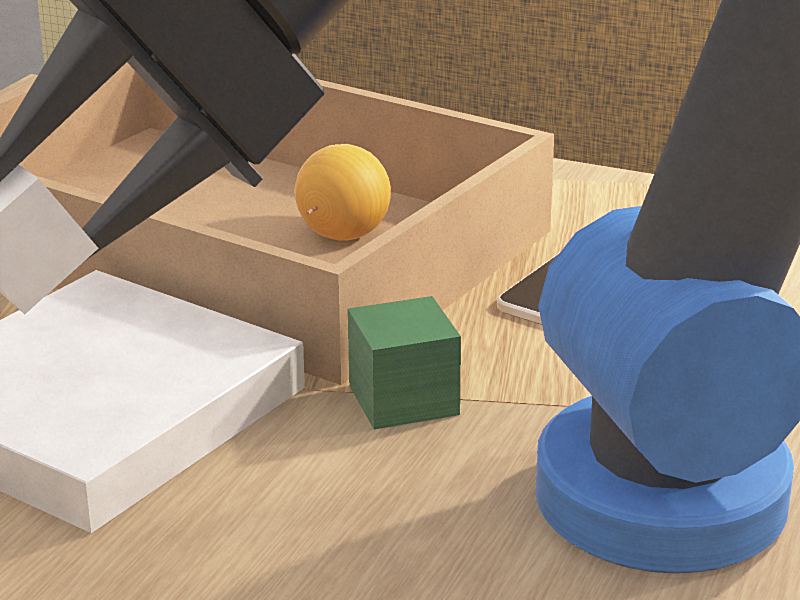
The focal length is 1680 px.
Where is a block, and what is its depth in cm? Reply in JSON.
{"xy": [404, 362], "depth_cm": 95.9}
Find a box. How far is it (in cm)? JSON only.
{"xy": [126, 393], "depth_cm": 94.8}
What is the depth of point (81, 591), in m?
0.842
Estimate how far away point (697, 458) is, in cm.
82.8
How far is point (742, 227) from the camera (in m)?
0.798
